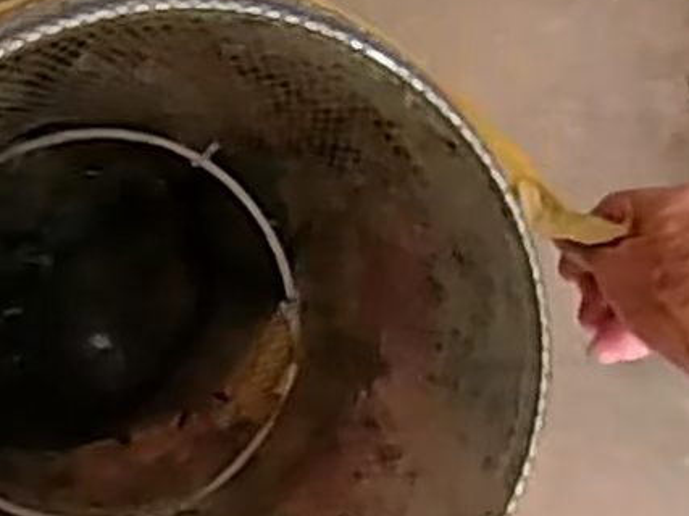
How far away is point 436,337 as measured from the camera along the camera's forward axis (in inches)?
22.71

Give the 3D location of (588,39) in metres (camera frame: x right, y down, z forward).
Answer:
(0.163, -0.154, 0.867)

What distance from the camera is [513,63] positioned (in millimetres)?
856

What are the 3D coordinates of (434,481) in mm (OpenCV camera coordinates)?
(38, 103, 550)

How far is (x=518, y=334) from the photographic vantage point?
500 mm

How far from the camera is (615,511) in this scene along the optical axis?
0.93m

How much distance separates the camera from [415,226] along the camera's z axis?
0.59 metres

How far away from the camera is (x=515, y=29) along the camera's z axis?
852mm

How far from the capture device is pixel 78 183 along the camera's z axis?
651 mm

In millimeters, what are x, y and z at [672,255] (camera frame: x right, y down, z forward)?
(120, -1, 479)

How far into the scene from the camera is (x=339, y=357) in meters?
0.67

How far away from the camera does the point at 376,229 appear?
2.100ft
